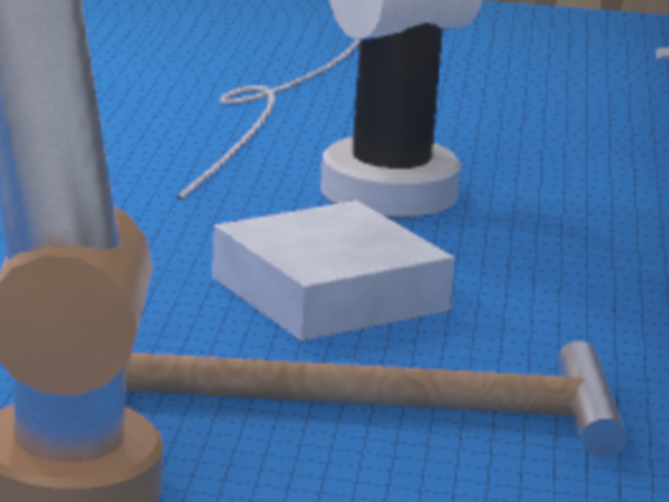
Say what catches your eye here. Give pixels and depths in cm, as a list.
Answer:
- hammer [402,387]: 130.7 cm

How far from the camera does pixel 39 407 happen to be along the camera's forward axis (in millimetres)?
1139

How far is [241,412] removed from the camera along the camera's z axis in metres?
1.298

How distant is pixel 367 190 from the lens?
5.308 feet

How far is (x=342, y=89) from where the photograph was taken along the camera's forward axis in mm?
1929

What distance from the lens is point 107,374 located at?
1112 millimetres

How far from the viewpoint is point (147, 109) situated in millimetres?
1841

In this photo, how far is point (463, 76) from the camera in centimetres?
198.8
